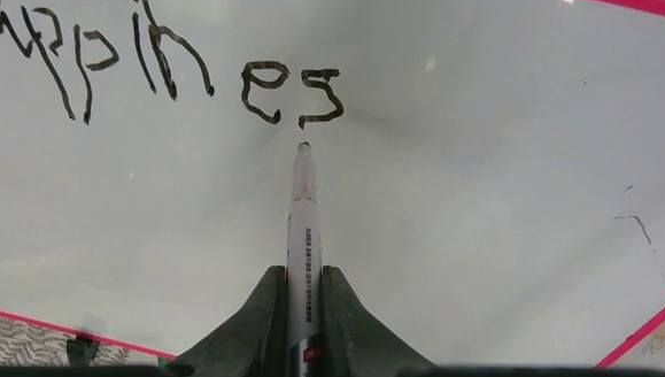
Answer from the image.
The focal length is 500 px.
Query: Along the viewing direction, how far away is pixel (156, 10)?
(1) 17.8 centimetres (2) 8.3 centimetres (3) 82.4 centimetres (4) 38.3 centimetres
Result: (1) 17.8 centimetres
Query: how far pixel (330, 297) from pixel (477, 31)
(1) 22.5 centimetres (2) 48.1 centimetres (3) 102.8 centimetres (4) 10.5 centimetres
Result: (4) 10.5 centimetres
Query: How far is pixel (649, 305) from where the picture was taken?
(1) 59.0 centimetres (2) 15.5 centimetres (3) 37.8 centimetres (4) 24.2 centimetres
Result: (4) 24.2 centimetres
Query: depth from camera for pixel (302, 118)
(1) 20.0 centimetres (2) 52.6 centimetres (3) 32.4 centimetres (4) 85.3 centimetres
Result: (1) 20.0 centimetres
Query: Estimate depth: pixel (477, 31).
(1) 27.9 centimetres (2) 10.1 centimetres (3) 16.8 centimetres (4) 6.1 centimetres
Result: (3) 16.8 centimetres
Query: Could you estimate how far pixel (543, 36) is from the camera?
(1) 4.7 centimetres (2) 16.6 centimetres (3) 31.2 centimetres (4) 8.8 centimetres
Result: (2) 16.6 centimetres
